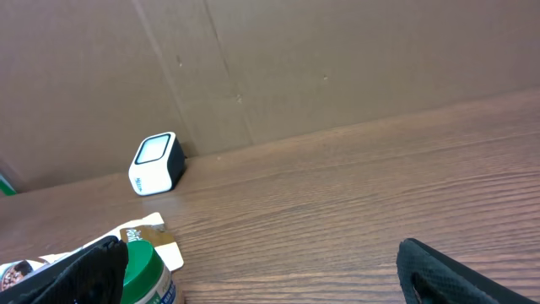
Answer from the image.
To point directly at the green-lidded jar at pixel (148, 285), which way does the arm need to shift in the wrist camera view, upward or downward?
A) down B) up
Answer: A
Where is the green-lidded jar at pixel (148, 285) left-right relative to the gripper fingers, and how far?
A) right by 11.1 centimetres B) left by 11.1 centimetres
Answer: B
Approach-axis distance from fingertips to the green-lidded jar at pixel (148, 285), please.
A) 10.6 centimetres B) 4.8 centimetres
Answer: A
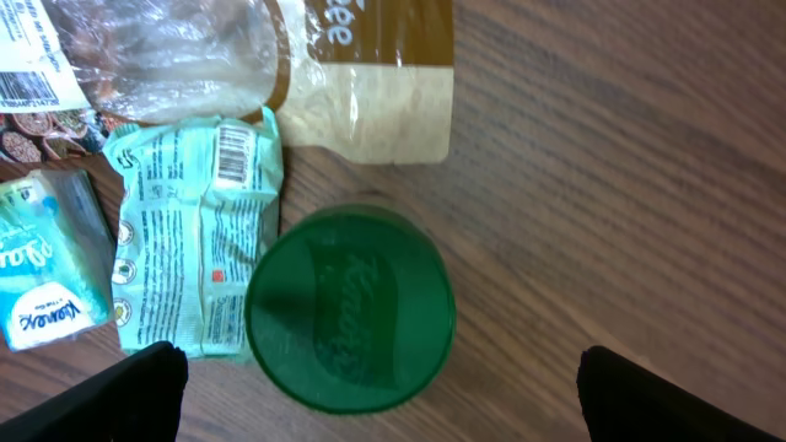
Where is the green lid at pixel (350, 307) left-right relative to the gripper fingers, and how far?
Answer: left by 1.2 centimetres
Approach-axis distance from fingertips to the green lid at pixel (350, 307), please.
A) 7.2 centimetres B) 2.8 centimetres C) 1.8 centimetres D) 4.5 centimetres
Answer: B
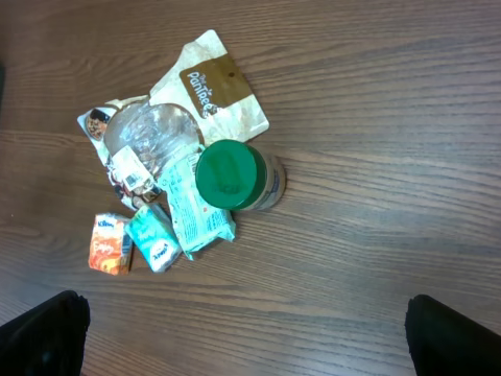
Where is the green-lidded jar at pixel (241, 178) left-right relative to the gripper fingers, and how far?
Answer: left by 1.2 centimetres
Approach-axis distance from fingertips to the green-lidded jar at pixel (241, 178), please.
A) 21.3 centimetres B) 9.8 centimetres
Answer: A
